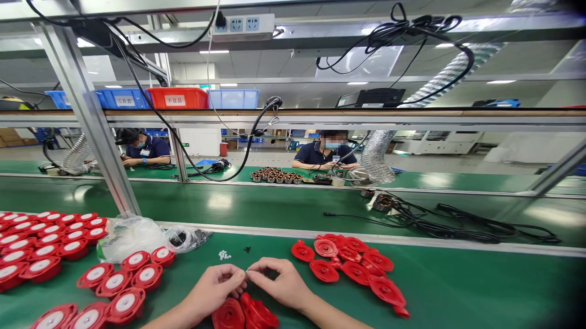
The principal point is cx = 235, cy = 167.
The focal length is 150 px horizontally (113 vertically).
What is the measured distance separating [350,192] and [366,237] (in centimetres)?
45.4

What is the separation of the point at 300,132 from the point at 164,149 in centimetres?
577.6

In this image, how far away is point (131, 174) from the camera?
128.9 centimetres

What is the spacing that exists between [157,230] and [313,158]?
1.38 m

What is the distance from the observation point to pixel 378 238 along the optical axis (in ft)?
1.68

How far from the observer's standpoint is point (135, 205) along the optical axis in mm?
539

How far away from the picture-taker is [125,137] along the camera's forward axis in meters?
1.21

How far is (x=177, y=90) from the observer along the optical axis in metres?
0.35

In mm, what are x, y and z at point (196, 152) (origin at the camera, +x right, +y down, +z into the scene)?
(-1142, -573, 4240)

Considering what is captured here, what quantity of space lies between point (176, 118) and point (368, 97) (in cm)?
60.5

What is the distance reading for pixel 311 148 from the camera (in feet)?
4.44

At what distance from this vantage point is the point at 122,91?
36.6 cm

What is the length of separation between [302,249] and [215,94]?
0.61m

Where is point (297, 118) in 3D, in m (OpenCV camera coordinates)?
(0.152, -0.157, 0.360)

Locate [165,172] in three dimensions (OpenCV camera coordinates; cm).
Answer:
(-61.0, 6.8, 125.9)

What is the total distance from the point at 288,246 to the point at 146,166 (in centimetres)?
136.1

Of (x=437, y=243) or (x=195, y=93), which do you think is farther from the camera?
(x=437, y=243)

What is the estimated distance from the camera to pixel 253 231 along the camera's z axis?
50.6cm

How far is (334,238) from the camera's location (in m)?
0.47
